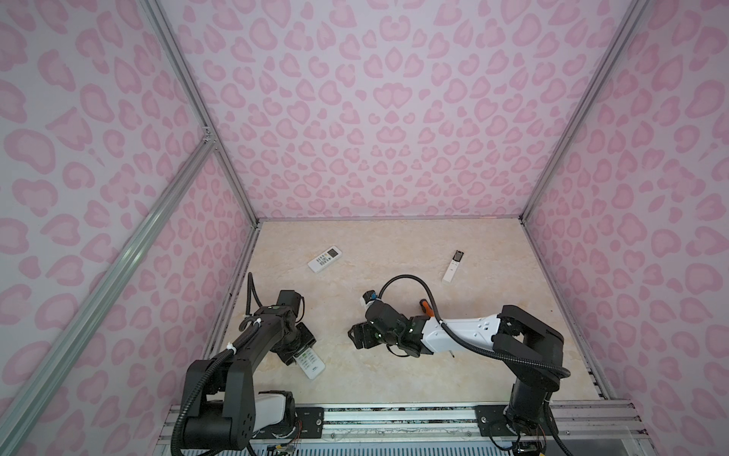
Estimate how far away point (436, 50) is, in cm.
79.9
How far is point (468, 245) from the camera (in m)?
1.144
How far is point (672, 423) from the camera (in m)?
0.673
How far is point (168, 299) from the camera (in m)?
0.777
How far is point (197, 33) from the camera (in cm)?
74.9
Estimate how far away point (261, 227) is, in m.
1.213
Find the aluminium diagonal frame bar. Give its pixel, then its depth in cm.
(87, 308), 53.2 cm
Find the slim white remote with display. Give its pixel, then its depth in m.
(454, 263), 1.060 m
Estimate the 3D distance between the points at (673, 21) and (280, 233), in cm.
129.3
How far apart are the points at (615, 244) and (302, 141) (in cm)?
102.9
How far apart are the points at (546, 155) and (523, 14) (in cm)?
47.8
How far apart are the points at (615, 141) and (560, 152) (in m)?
0.199
